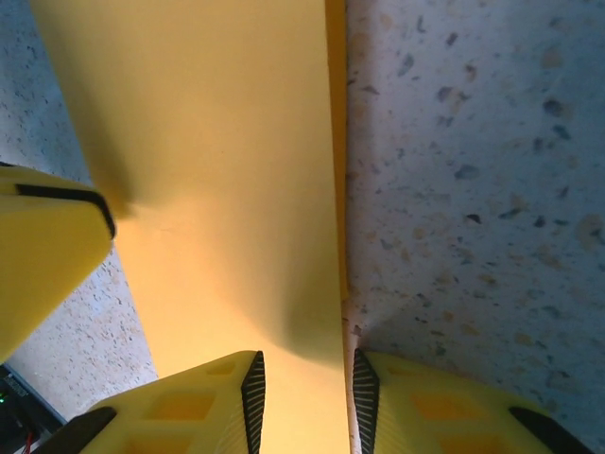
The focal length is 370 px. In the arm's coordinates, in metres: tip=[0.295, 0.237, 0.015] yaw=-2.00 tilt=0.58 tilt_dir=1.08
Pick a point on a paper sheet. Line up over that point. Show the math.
Paper sheet: pixel (198, 99)
Where the gripper would land: (320, 355)
Error right in the picture: about -0.031 m
Error up in the picture: about 0.063 m
Picture right, in the arm's axes = (cos(yaw), sin(yaw)) = (cos(-2.00), sin(-2.00)) = (-0.416, -0.909)
Picture up, in the arm's axes = (-sin(yaw), cos(yaw)) = (0.909, -0.416)
Move = error right * picture right + error up * picture up = -0.031 * (-0.416, -0.909) + 0.063 * (0.909, -0.416) = (0.070, 0.002) m
Goal = tip + move = (0.295, 0.237) + (0.070, 0.002) = (0.365, 0.239) m
Distance to move = sqrt(0.070^2 + 0.002^2) = 0.070 m
Lined up before moving (within 0.02 m)? 0.070 >= 0.02, so no
